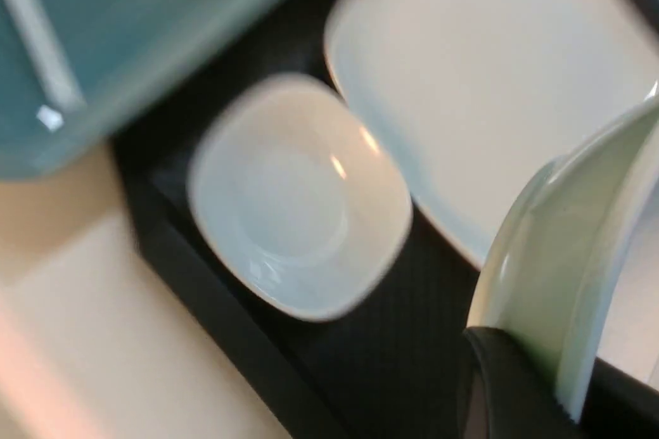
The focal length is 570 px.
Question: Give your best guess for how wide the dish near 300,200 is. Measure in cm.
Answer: 14.2 cm.

